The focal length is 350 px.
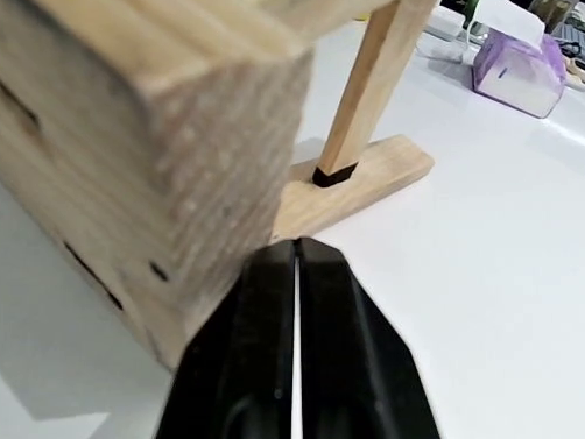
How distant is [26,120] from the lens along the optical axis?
8.8 centimetres

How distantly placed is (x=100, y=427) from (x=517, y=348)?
0.644ft

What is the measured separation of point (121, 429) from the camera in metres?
0.121

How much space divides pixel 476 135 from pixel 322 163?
222mm

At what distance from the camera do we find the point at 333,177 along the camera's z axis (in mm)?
219

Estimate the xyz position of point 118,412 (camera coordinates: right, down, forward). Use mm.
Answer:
(-63, 69, 124)

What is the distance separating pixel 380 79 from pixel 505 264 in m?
0.144

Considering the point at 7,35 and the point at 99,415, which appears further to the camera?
the point at 99,415

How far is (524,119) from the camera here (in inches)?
16.98

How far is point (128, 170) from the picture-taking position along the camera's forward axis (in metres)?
0.066

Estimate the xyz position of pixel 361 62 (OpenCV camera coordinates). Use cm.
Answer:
(3.4, -7.7, 17.8)

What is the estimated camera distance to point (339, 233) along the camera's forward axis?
21.2cm

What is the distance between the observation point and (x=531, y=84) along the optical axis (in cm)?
43.2

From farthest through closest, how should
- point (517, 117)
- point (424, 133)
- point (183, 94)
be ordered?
point (517, 117)
point (424, 133)
point (183, 94)

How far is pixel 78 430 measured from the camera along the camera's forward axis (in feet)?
0.385

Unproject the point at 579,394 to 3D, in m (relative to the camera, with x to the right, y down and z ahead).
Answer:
(0.144, 0.088, 0.175)

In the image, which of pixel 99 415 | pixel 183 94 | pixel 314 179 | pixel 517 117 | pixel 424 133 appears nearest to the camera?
pixel 183 94

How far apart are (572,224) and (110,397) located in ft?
1.105

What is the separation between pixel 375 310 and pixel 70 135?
0.073m

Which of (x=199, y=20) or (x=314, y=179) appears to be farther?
(x=314, y=179)

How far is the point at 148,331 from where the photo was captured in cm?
12.4

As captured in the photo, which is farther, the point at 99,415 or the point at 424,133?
the point at 424,133

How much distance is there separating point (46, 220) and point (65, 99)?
0.325 ft
